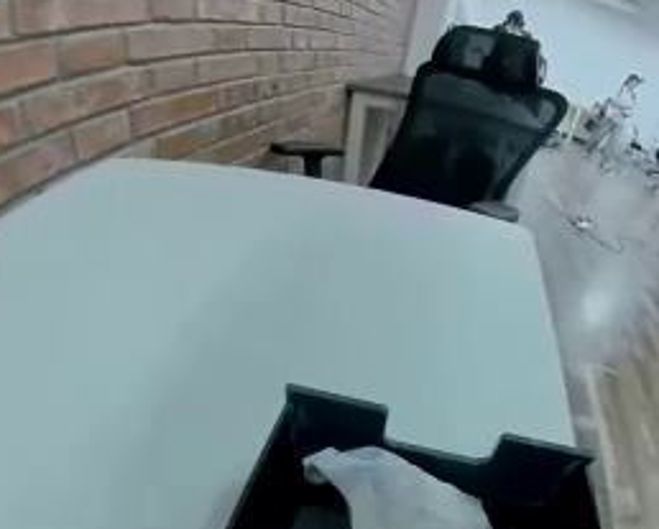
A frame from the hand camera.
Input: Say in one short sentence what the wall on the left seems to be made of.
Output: The wall on the left seems to be made of bricks.
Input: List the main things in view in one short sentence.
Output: In view are a white table, a black open container with a whitish crumpled item in it, a black office chair, a wall and a floor.
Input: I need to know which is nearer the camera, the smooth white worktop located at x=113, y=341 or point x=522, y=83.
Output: The smooth white worktop located at x=113, y=341.
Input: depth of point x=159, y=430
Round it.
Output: Depth: 0.19 m.
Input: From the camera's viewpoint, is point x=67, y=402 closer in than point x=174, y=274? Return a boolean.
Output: true
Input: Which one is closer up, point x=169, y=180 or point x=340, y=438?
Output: Pretty sure it's point x=340, y=438.
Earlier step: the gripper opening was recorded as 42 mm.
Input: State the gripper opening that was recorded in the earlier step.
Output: 42 mm.
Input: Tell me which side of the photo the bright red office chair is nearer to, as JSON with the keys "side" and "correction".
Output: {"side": "right", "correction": "The office chair is black, not bright red."}
